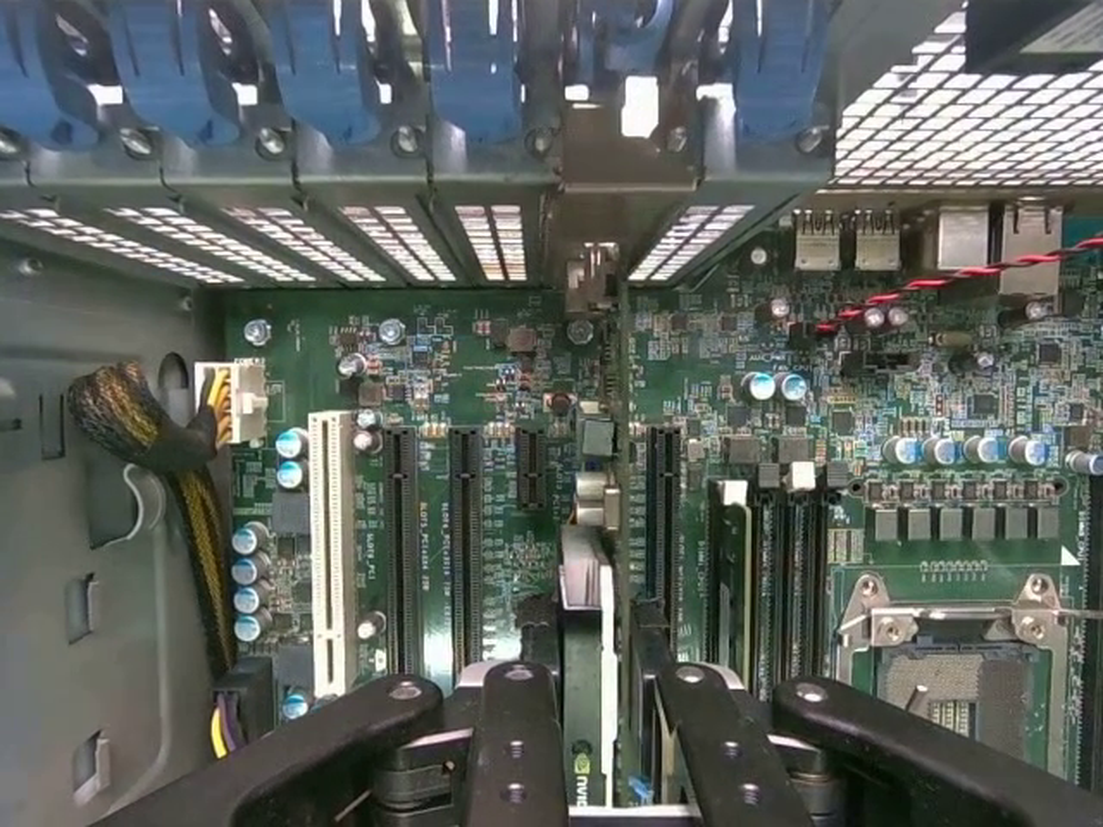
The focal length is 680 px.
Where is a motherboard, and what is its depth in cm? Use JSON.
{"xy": [859, 507], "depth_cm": 21.7}
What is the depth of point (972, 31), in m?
0.085
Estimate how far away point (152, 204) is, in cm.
11.4
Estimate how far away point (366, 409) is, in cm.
21.3
